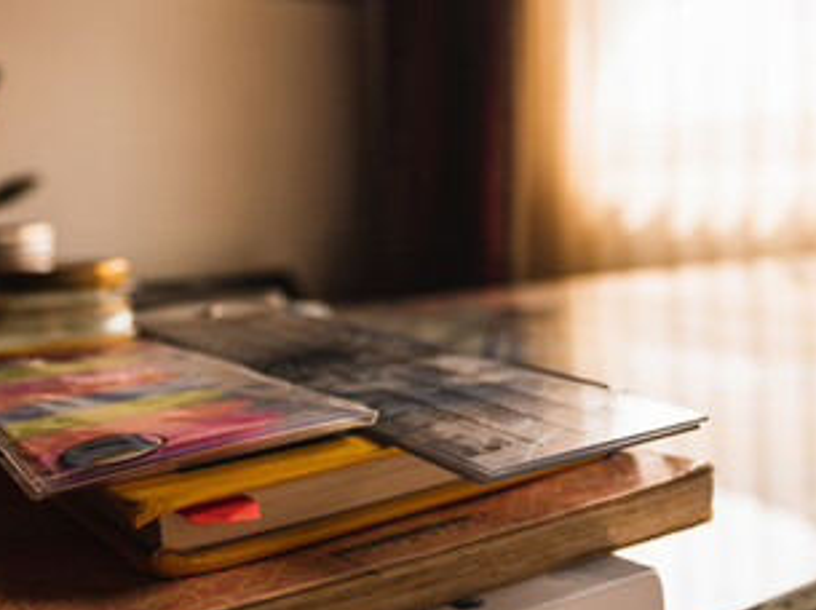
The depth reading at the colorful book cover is 51.7 cm.
